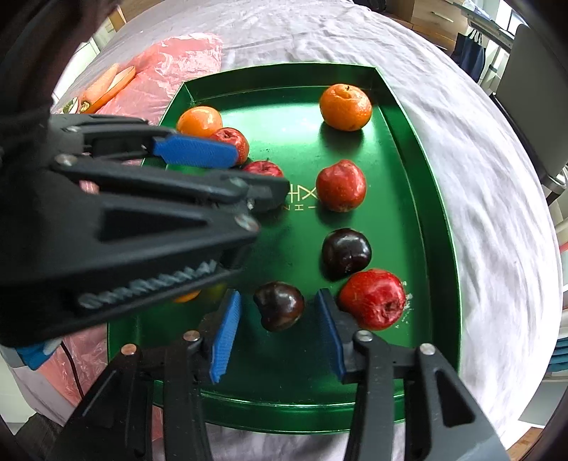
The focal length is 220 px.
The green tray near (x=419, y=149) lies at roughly 12.5cm from the camera.
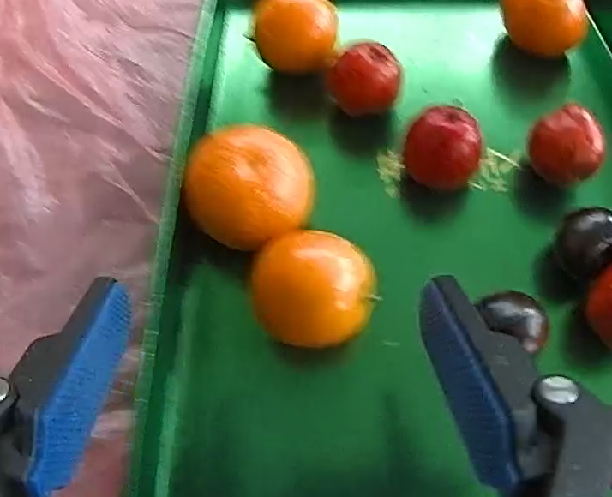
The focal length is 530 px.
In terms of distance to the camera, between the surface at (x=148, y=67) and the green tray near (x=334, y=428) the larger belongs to the surface at (x=148, y=67).
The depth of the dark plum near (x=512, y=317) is 15.7cm.
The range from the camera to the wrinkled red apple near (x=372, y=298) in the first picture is 9.4cm.
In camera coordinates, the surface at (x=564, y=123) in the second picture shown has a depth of 18.3cm.
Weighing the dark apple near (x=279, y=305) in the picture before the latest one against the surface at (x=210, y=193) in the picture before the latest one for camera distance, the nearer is the surface at (x=210, y=193) in the picture before the latest one.
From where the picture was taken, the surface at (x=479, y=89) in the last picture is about 22.9cm away.
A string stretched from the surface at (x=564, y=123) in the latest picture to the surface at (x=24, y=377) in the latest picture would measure 19.3cm.
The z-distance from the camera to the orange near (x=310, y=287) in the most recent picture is 15.7cm.
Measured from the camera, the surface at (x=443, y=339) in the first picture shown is 9.4cm away.
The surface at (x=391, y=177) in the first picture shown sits 14.8cm from the camera.
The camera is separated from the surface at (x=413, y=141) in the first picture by 13.0cm.
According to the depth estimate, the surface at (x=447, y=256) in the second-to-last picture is 10.1cm from the camera.
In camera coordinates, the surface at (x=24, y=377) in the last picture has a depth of 8.0cm.
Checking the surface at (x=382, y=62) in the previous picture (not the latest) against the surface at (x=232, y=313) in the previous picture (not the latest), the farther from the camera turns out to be the surface at (x=382, y=62) in the previous picture (not the latest).
